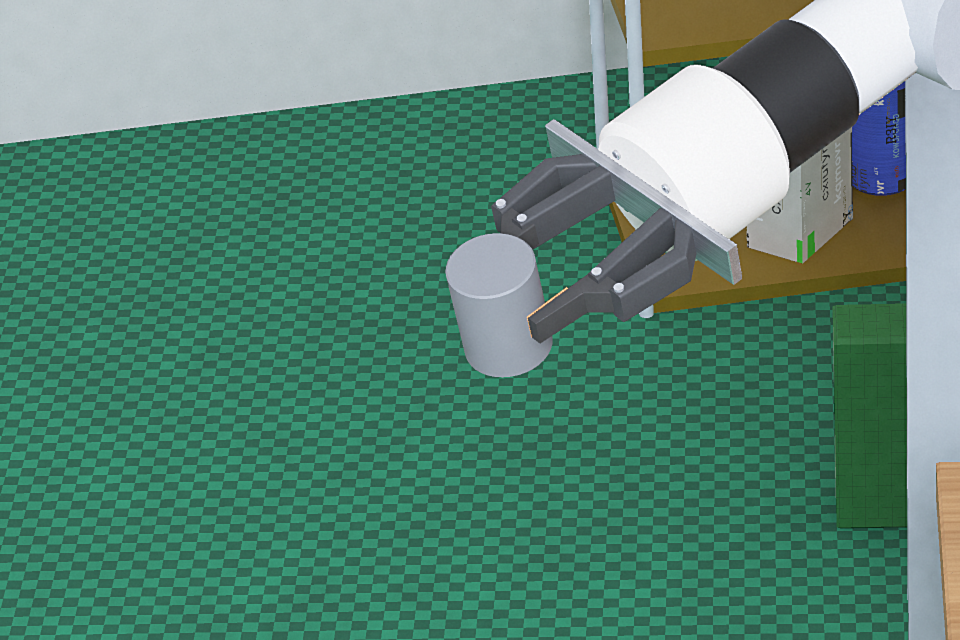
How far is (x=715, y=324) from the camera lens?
13.334ft

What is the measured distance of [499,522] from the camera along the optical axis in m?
3.800

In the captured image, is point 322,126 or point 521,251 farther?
point 322,126

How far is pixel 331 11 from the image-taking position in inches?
174.30

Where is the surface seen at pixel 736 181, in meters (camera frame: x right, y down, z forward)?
(0.116, -0.063, 1.879)

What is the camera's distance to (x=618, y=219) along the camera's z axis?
13.821 ft

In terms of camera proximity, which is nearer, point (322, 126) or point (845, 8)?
point (845, 8)

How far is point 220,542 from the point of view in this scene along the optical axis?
379.9 centimetres

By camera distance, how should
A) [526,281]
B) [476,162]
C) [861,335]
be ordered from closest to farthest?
[526,281]
[861,335]
[476,162]

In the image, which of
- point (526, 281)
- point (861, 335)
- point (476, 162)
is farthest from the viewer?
point (476, 162)

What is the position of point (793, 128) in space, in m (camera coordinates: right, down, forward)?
(0.144, -0.088, 1.900)

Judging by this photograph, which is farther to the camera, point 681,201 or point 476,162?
point 476,162

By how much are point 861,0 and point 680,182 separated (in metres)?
0.137

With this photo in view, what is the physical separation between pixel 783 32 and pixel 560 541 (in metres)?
1.882

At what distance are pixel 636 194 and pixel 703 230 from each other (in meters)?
0.045

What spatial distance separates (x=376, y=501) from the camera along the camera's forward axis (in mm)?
3840

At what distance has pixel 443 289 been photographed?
4149 mm

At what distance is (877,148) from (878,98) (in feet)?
7.403

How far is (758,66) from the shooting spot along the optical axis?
6.248ft

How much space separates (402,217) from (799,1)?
0.517 metres

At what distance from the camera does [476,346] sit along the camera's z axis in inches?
73.36

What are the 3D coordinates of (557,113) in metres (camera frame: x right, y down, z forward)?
(0.083, -0.221, 4.438)

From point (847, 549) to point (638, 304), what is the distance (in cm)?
190.5
